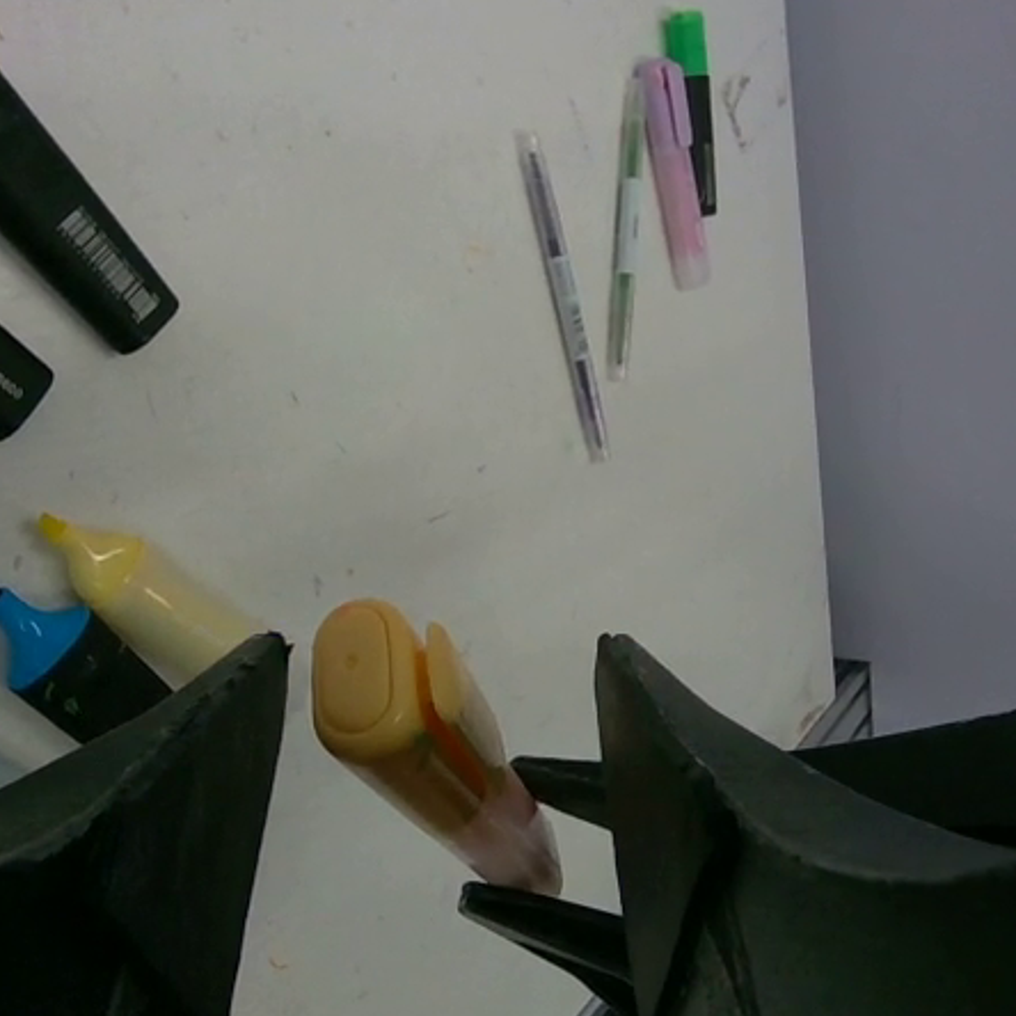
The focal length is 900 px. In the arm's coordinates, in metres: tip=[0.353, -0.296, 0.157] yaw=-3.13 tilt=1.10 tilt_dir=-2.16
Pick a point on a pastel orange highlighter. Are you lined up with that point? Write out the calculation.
Pastel orange highlighter: pixel (488, 808)
Spot straight below the gripper: (83, 580)
Gap right in the picture ≈ 0.005 m
Gap up in the picture ≈ -0.028 m
Picture right, in the arm's axes = (cos(yaw), sin(yaw)) = (cos(-3.13), sin(-3.13)) = (-1.000, -0.012)
Picture up, in the arm's axes = (-sin(yaw), cos(yaw)) = (0.012, -1.000)
Move = gap right × picture right + gap up × picture up = 0.005 × (-1.000, -0.012) + (-0.028) × (0.012, -1.000) = (-0.005, 0.028) m
New position = tip + move = (0.353, -0.296) + (-0.005, 0.028) = (0.348, -0.268) m
Length of the move = √((-0.005)² + 0.028²) = 0.028 m
Lined up (within 0.02 m)? 0.028 ≥ 0.02, so no
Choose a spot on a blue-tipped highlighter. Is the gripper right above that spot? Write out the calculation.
Blue-tipped highlighter: pixel (53, 648)
Spot straight below the gripper: (83, 580)
Gap right in the picture ≈ -0.010 m
Gap up in the picture ≈ -0.017 m
Picture right, in the arm's axes = (cos(yaw), sin(yaw)) = (cos(-3.13), sin(-3.13)) = (-1.000, -0.012)
Picture up, in the arm's axes = (-sin(yaw), cos(yaw)) = (0.012, -1.000)
Move = gap right × picture right + gap up × picture up = -0.010 × (-1.000, -0.012) + (-0.017) × (0.012, -1.000) = (0.010, 0.017) m
New position = tip + move = (0.353, -0.296) + (0.010, 0.017) = (0.363, -0.279) m
Length of the move = √(0.010² + 0.017²) = 0.01972 m
Lined up (within 0.02 m)? 0.01972 < 0.02, so yes
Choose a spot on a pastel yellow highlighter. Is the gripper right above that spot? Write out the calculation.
Pastel yellow highlighter: pixel (145, 596)
Spot straight below the gripper: (83, 580)
Gap right in the picture ≈ 0.016 m
Gap up in the picture ≈ -0.006 m
Picture right, in the arm's axes = (cos(yaw), sin(yaw)) = (cos(-3.13), sin(-3.13)) = (-1.000, -0.012)
Picture up, in the arm's axes = (-sin(yaw), cos(yaw)) = (0.012, -1.000)
Move = gap right × picture right + gap up × picture up = 0.016 × (-1.000, -0.012) + (-0.006) × (0.012, -1.000) = (-0.016, 0.006) m
New position = tip + move = (0.353, -0.296) + (-0.016, 0.006) = (0.337, -0.290) m
Length of the move = √((-0.016)² + 0.006²) = 0.017 m
Lined up (within 0.02 m)? 0.017 < 0.02, so yes
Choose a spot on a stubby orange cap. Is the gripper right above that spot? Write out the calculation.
Stubby orange cap: pixel (369, 680)
Spot straight below the gripper: (83, 580)
Gap right in the picture ≈ -0.030 m (measured parallel to the ground, though from here the point appears right of the landing spot)
Gap up in the picture ≈ 0.000 m
Picture right, in the arm's axes = (cos(yaw), sin(yaw)) = (cos(-3.13), sin(-3.13)) = (-1.000, -0.012)
Picture up, in the arm's axes = (-sin(yaw), cos(yaw)) = (0.012, -1.000)
Move = gap right × picture right + gap up × picture up = -0.030 × (-1.000, -0.012) + 0.000 × (0.012, -1.000) = (0.030, 0.000) m
New position = tip + move = (0.353, -0.296) + (0.030, 0.000) = (0.383, -0.296) m
Length of the move = √(0.030² + 0.000²) = 0.030 m
Lined up (within 0.02 m)? 0.030 ≥ 0.02, so no
